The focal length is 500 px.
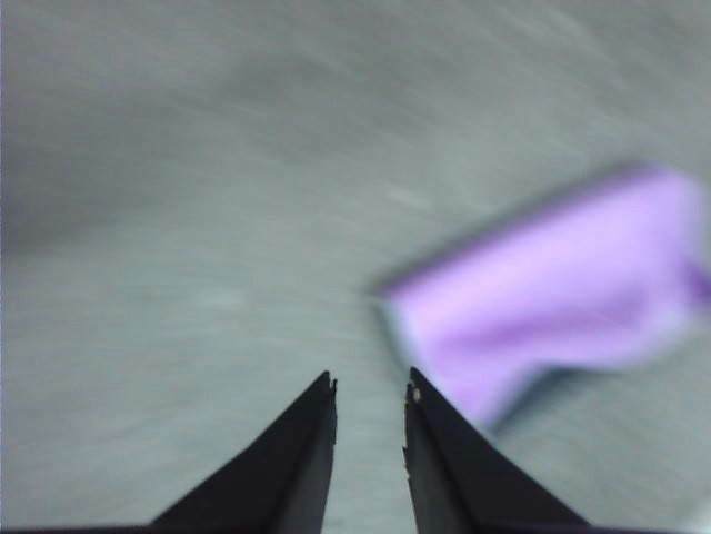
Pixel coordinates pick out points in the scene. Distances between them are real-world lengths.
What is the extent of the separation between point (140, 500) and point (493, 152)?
280mm

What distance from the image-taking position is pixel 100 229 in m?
0.238

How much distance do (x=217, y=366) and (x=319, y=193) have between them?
0.107 meters

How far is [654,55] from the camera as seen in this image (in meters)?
0.387

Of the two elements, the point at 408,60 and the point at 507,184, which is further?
the point at 507,184

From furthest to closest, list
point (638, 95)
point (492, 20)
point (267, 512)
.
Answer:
point (638, 95) > point (492, 20) > point (267, 512)

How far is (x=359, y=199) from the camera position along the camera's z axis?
0.953 feet

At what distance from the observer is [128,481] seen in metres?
0.247

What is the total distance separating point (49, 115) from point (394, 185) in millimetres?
175

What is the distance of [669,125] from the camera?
39.7cm

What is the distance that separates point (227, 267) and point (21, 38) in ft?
0.440

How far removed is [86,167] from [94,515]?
16.5 centimetres

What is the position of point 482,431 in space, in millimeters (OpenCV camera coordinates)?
(71, 104, 320)

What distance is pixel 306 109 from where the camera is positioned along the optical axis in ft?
0.904

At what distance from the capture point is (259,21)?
26.3 cm

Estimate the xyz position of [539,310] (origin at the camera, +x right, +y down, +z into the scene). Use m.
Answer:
(0.111, 0.029, 0.331)

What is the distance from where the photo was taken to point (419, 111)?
0.997 ft

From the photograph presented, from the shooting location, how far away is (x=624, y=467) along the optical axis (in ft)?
1.270

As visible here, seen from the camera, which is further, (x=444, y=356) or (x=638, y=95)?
(x=638, y=95)

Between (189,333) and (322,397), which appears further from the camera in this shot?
(189,333)

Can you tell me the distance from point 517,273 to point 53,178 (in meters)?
0.259

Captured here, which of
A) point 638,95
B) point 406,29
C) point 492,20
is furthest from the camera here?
point 638,95

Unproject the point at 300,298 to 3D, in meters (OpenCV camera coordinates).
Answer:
(-0.038, 0.018, 0.279)
